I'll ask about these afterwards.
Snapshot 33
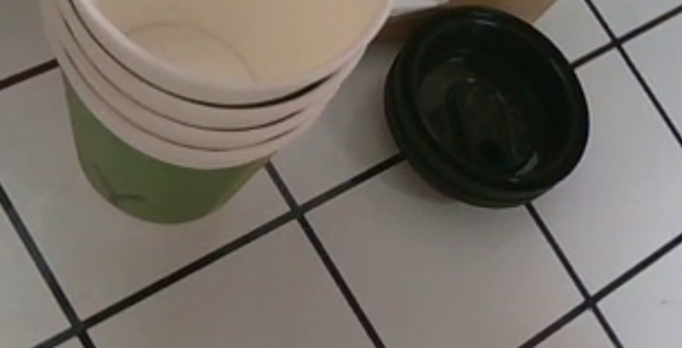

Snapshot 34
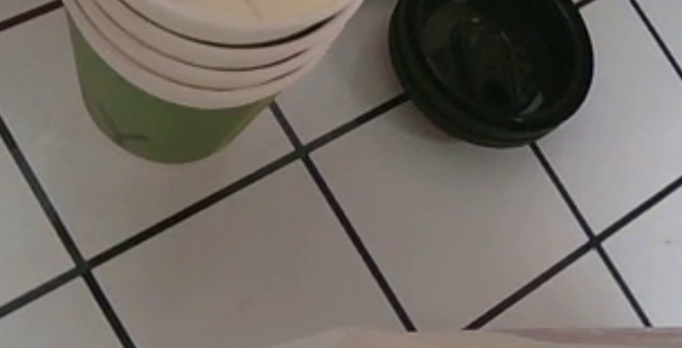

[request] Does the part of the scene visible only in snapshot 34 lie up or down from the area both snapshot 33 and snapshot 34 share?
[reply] Down.
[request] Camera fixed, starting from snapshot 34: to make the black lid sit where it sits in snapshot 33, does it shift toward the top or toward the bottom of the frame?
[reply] Toward the bottom.
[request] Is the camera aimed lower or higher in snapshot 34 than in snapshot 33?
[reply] Lower.
